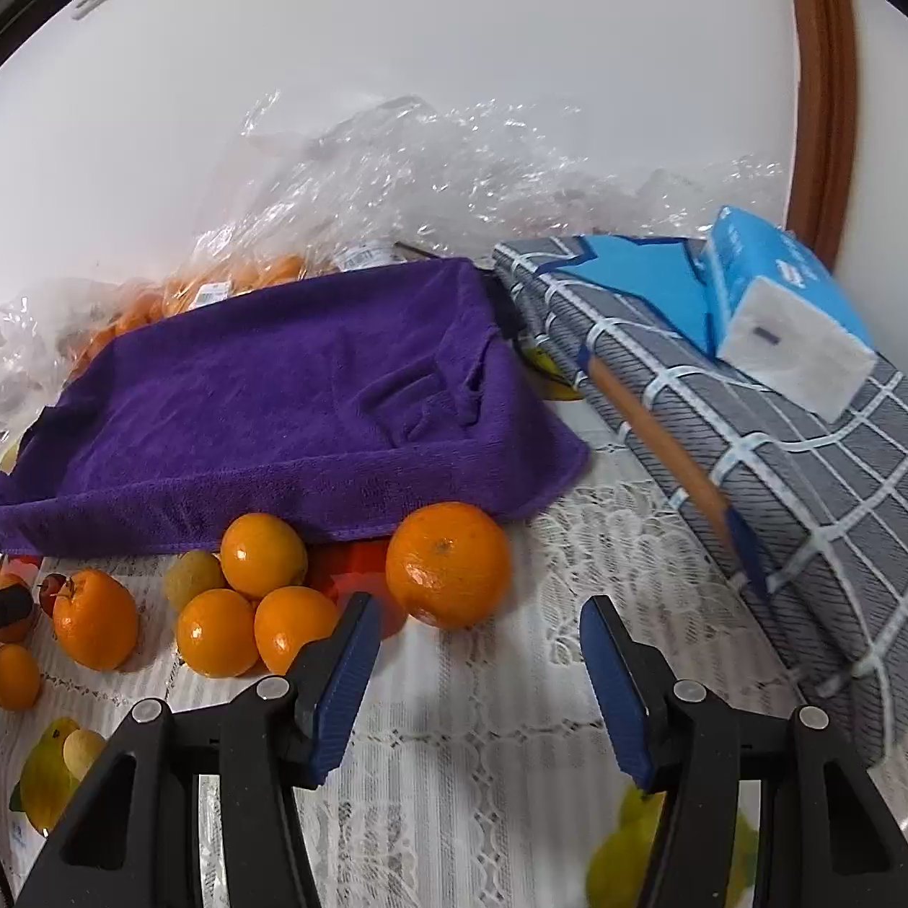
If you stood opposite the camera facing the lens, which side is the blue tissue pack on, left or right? left
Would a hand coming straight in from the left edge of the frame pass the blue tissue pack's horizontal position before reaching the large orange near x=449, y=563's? no
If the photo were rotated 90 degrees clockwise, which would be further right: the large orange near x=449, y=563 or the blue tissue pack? the blue tissue pack
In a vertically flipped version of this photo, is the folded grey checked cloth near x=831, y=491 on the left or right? right
